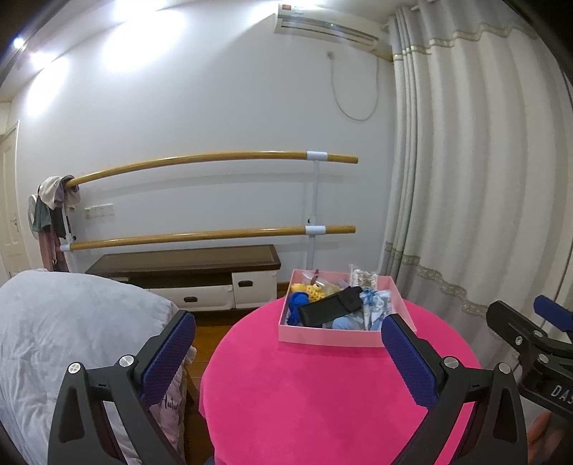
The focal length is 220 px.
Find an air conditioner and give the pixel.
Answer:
[326, 27]

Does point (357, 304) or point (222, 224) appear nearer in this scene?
point (357, 304)

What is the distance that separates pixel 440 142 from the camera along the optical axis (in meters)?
1.03

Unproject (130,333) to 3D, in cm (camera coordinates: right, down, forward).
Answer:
(-39.7, 21.3, 43.4)

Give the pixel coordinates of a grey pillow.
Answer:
(71, 329)

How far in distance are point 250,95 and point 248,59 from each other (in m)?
0.30

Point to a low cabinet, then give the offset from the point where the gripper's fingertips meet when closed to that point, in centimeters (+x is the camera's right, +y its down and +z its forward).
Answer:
(186, 272), offset (-64.2, 10.8, 118.8)

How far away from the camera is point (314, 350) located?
41.6cm

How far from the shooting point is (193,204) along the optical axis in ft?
4.86

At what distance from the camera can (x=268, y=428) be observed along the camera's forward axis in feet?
0.83

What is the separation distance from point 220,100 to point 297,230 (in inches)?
41.27

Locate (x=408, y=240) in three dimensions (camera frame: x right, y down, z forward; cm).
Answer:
(87.3, -6.8, 145.5)

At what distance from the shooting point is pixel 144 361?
0.209 ft

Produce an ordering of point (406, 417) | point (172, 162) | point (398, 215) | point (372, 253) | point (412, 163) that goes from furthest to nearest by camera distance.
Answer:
point (372, 253) > point (398, 215) > point (412, 163) > point (172, 162) > point (406, 417)

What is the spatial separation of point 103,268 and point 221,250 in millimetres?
951

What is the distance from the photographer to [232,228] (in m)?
1.60

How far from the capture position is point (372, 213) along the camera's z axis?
5.924 feet

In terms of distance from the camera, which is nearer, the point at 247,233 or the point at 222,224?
the point at 247,233

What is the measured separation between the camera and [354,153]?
1.58m

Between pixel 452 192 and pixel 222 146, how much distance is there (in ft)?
5.01
